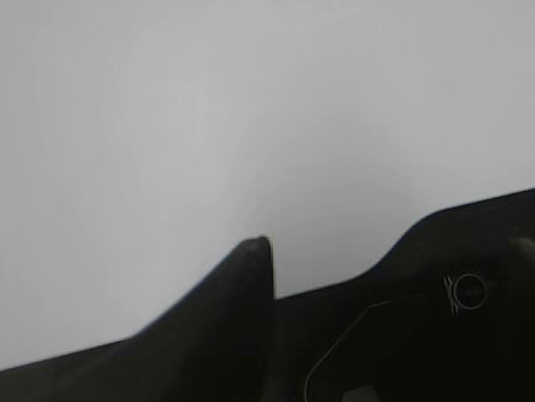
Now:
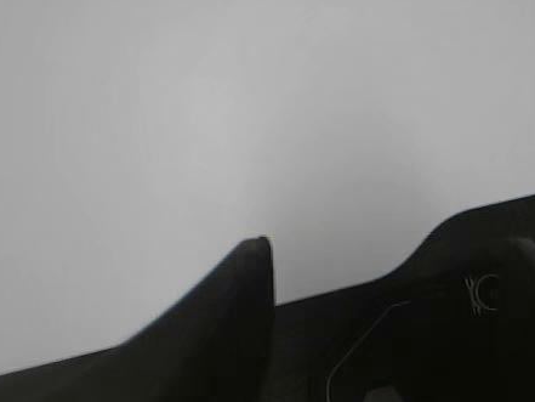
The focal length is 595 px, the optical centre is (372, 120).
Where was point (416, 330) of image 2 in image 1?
[395, 331]
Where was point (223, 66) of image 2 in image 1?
[198, 65]
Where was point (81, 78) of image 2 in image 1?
[52, 76]
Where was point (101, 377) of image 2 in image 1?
on the gripper
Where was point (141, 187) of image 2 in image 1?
[112, 187]
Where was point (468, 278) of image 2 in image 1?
[447, 278]
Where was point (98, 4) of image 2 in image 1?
[70, 1]
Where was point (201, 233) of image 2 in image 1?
[175, 234]
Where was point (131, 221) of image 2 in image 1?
[102, 222]
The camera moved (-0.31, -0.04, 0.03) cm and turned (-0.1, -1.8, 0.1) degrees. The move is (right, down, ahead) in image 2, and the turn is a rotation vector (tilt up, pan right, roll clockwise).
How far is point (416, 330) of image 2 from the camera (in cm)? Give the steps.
Match in image 1: (395, 331)
Lens distortion: small
With the camera's turn undone = (395, 331) rotated by (0.1, 1.8, -0.1) degrees = (414, 330)
Shift in x = 414 - 416 = -2 px, too small to triangulate
Depth by eye ≈ 99.6 cm
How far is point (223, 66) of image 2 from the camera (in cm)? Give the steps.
Match in image 1: (198, 65)
Lens distortion: small
With the camera's turn undone = (198, 65) rotated by (0.1, 1.8, -0.1) degrees = (218, 65)
Shift in x = 218 - 223 = -5 px, too small to triangulate
Depth by eye ≈ 33.0 cm
